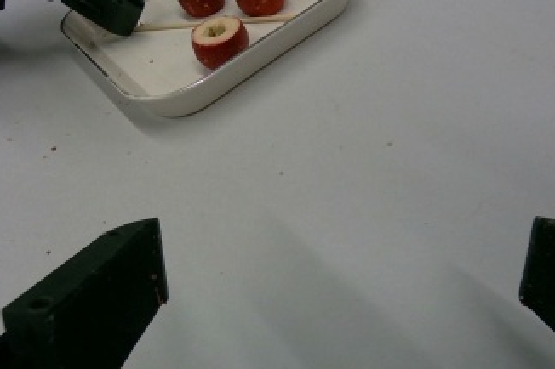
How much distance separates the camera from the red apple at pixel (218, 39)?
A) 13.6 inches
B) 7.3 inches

B)

